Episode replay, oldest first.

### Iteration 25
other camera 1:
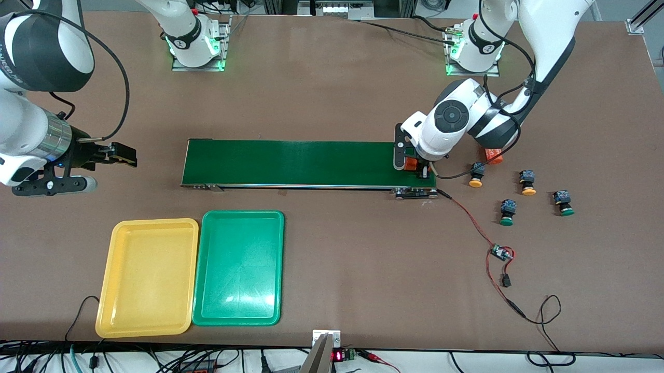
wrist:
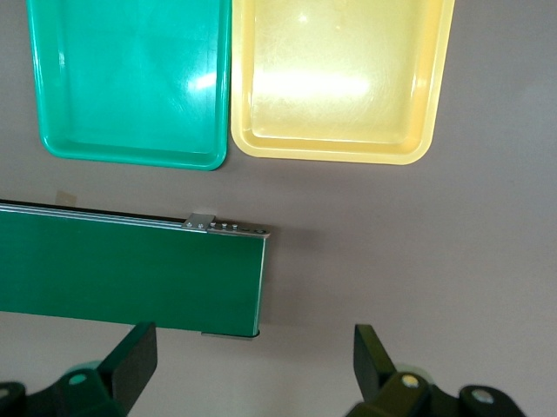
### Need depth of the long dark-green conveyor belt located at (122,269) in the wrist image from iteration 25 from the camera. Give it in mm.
451 mm


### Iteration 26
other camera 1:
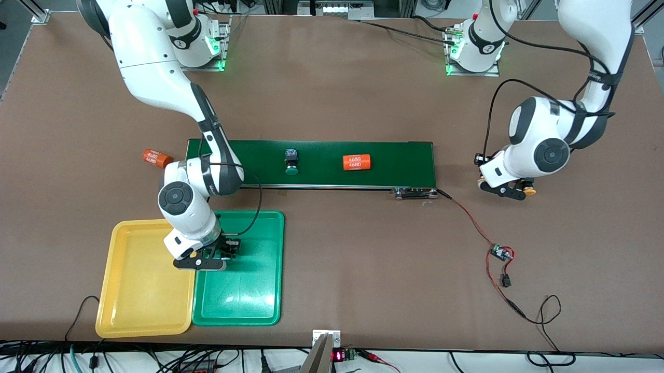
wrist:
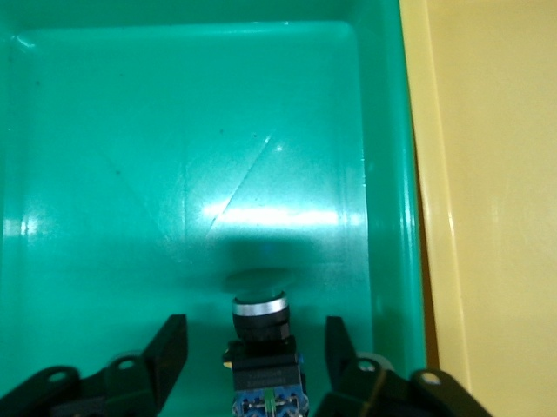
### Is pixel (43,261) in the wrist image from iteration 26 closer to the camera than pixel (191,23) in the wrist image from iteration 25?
yes


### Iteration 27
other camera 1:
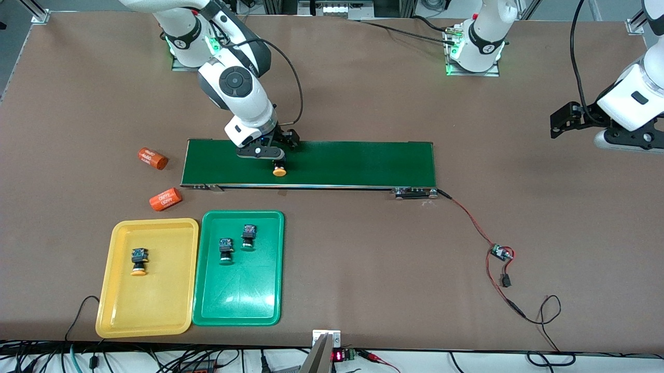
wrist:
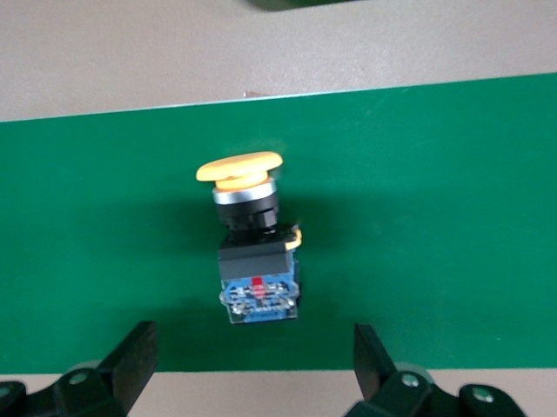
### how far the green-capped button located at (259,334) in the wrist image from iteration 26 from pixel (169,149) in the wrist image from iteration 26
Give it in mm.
117 mm

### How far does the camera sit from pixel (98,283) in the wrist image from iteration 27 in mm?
188 mm

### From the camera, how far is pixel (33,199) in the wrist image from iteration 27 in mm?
183 mm

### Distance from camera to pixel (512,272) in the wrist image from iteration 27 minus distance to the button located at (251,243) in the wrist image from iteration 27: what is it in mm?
24 mm

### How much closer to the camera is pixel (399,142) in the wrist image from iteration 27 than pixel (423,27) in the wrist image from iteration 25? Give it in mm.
265 mm

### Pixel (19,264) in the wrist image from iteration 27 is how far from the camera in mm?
190 mm

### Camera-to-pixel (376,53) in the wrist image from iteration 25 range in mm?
439 mm

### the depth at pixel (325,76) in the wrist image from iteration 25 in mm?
448 mm

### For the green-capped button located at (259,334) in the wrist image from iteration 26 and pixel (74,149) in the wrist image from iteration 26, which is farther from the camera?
pixel (74,149) in the wrist image from iteration 26

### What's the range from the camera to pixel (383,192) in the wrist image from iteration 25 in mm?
487 mm

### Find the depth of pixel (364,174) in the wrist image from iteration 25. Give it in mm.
481 mm

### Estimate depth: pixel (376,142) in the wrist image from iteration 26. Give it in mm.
195 mm

